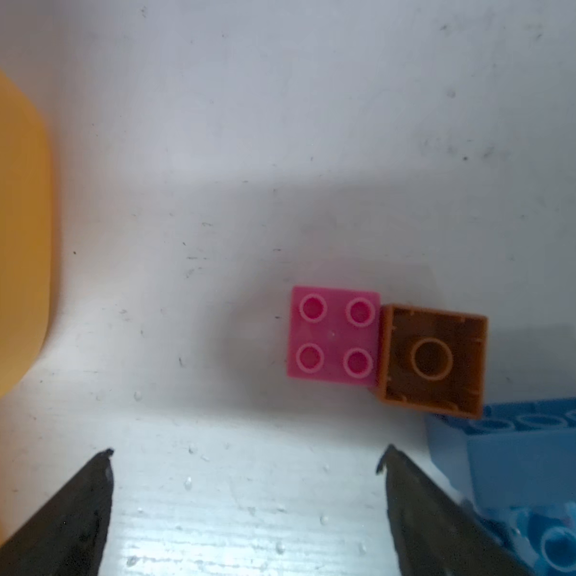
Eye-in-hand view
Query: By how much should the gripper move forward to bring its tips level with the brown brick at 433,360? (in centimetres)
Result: ~3.0 cm
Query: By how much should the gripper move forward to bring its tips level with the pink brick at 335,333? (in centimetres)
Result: ~3.6 cm
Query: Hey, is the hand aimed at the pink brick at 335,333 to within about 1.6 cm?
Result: Nope
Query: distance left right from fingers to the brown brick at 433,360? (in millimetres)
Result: Right 65 mm
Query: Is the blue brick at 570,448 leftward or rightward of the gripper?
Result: Right
